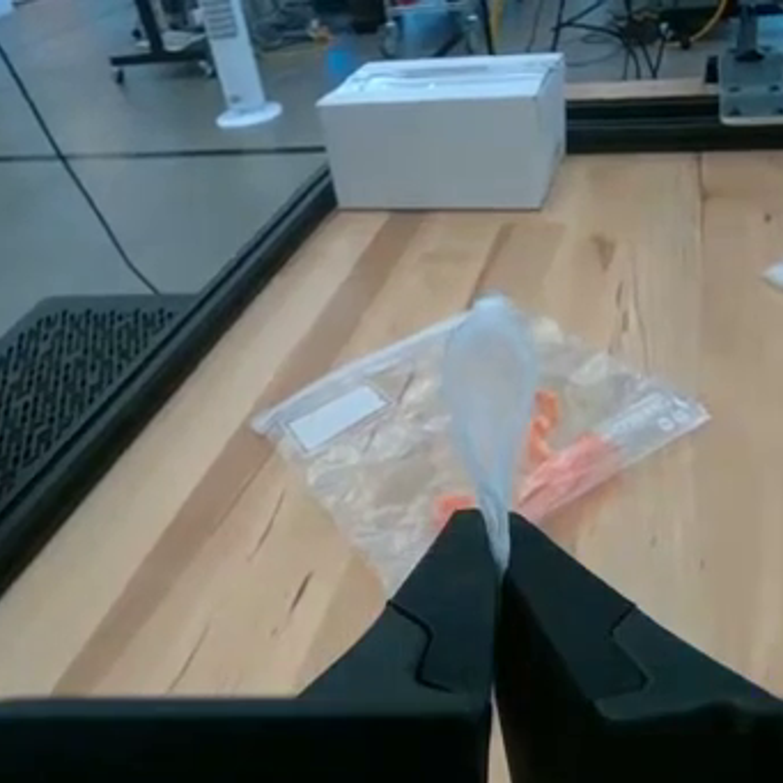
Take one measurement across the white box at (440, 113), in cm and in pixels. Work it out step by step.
Real size ≈ 10.7 cm
Endpoints: (440, 60), (440, 207)
Size in the image = 207 - 60 = 147 px
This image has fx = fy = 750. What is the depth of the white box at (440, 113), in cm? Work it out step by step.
Depth = focal length · real size / size in the image = 750 · 10.7 / 147 = 54.6 cm
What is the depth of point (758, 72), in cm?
60.9
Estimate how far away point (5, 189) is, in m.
3.015
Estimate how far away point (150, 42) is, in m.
3.841
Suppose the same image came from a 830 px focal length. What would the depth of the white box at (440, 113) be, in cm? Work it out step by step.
Depth = focal length · real size / size in the image = 830 · 10.7 / 147 = 60.4 cm
